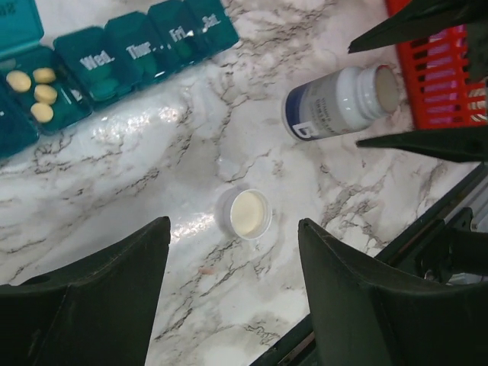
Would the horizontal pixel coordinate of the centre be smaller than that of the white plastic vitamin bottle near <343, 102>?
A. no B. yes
B. yes
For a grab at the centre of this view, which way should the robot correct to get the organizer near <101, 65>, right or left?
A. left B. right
A. left
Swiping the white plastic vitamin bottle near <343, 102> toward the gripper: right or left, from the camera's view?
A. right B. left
B. left
